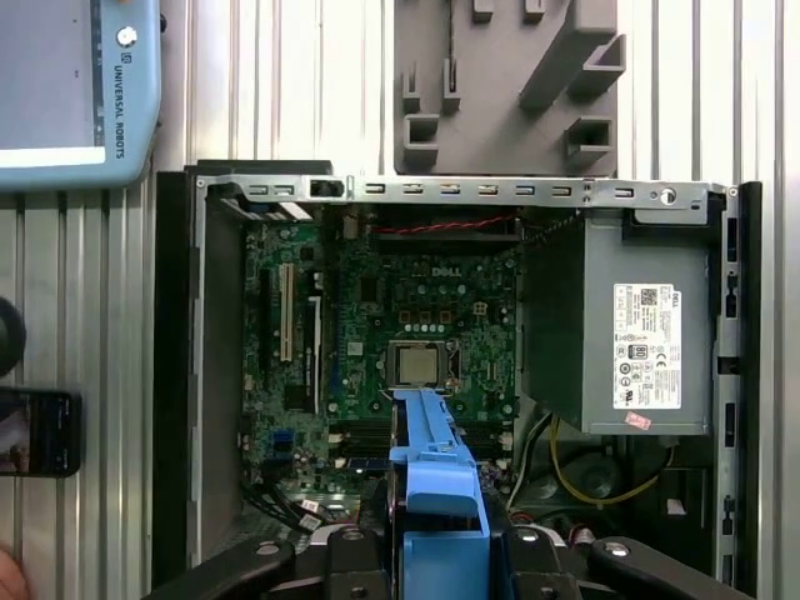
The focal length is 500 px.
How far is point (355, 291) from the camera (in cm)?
44.3
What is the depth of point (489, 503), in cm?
13.0
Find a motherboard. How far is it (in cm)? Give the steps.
Pixel: (354, 319)
Opposite edges: (244, 354), (514, 360)
Size in pixels = sqrt((514 - 244)^2 + (360 - 354)^2) = 270 px
Actual size: about 24.2 cm
Depth = focal length * actual size / size in pixels = 500 * 24.2 / 270 = 44.8 cm
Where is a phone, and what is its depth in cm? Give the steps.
Pixel: (40, 419)
Opposite edges: (41, 390), (41, 475)
Size in pixels = 475 - 390 = 85 px
Actual size: about 7.8 cm
Depth = focal length * actual size / size in pixels = 500 * 7.8 / 85 = 45.9 cm
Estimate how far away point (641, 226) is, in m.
0.295
